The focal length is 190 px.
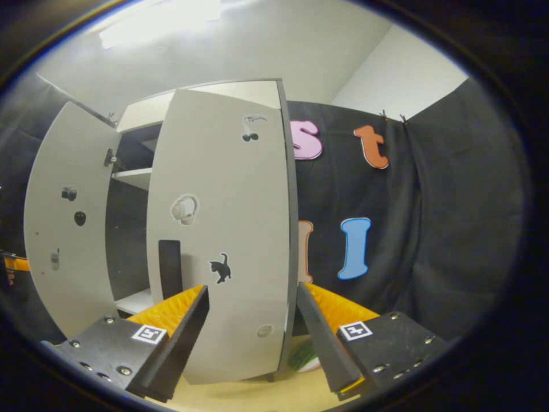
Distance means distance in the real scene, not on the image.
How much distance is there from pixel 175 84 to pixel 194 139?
203.2 cm

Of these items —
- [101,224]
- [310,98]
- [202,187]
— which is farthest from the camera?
[310,98]

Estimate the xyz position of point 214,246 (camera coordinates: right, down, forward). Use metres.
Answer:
(-0.100, 0.079, 0.291)

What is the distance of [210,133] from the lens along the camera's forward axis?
0.994ft

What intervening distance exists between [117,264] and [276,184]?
53.0cm

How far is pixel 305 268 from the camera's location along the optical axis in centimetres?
69.0

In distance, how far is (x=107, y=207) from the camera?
35.0 cm

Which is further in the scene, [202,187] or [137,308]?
[137,308]

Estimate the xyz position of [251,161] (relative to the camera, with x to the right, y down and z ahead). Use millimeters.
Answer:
(-42, -97, 336)

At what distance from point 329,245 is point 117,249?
2.513ft

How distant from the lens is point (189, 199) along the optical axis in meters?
0.279

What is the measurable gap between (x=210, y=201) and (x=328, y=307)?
25.7 centimetres

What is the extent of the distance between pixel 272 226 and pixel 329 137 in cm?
65.6

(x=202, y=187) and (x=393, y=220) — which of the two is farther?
(x=393, y=220)

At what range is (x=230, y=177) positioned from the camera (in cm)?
31.5

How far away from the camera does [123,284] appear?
380mm

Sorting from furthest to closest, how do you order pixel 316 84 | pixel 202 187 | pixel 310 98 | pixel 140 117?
pixel 310 98, pixel 316 84, pixel 140 117, pixel 202 187

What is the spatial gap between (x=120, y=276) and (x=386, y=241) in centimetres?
106.9

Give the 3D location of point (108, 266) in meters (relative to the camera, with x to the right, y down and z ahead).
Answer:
(-0.462, 0.197, 0.332)

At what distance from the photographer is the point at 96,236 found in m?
0.299

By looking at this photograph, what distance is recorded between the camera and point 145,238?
1.761 feet

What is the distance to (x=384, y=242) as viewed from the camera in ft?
2.423

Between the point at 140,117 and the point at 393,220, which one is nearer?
the point at 140,117
